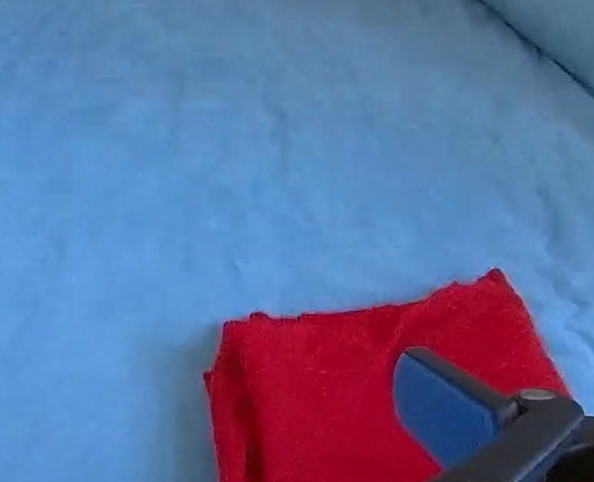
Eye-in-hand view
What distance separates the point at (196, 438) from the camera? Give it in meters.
roughly 0.368m
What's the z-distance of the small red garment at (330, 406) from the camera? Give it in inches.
roughly 14.9in
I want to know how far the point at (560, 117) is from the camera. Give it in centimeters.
roughly 79.5cm
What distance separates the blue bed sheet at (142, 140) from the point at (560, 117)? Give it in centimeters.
roughly 52.6cm
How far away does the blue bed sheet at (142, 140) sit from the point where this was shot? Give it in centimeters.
roughly 64.9cm
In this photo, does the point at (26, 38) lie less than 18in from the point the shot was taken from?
no
